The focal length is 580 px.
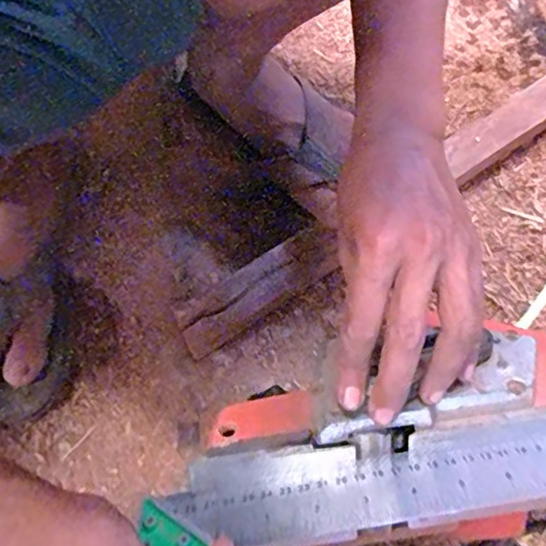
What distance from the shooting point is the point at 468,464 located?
33.0 centimetres

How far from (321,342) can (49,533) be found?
28.1 centimetres

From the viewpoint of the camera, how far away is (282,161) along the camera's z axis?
50.0cm

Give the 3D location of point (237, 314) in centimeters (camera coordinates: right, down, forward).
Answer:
(-2.9, 3.3, 51.2)

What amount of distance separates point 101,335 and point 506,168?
0.410 m

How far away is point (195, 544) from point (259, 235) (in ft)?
0.898

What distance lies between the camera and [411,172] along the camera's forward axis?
1.069ft

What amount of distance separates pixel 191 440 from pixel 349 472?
18.8 centimetres

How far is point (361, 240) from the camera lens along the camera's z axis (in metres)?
0.305

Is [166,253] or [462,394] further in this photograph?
[166,253]

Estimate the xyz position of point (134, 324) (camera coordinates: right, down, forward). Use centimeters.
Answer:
(-12.2, 4.3, 54.4)

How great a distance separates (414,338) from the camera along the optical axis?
0.299m

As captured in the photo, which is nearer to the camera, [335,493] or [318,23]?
[335,493]

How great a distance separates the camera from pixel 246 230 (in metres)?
0.533

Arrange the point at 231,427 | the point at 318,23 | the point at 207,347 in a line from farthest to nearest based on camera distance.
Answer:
1. the point at 318,23
2. the point at 207,347
3. the point at 231,427

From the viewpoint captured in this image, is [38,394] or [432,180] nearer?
[432,180]

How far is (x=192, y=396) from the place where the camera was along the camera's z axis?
0.501m

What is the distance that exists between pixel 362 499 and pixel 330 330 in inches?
8.04

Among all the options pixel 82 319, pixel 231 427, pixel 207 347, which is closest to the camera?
pixel 231 427

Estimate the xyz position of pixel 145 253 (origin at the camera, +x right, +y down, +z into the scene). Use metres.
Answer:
(-0.117, -0.021, 0.558)

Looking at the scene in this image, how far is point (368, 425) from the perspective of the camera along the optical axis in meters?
0.334

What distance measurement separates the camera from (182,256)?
0.548m

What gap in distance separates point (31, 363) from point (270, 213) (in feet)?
0.790
